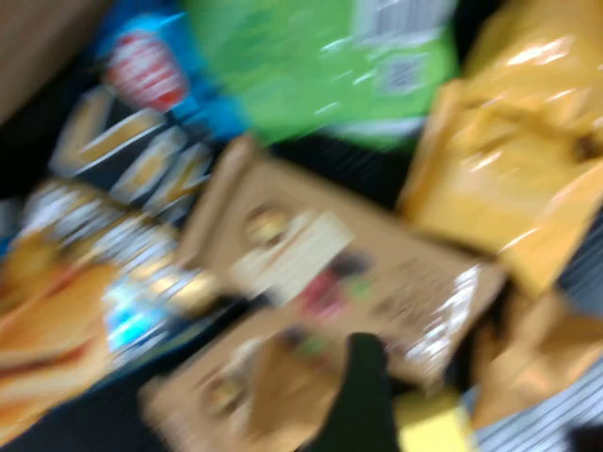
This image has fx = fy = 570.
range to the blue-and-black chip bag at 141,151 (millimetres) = 240
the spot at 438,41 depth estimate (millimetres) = 208
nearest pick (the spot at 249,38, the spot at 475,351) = spot at 249,38
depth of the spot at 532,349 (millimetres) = 239
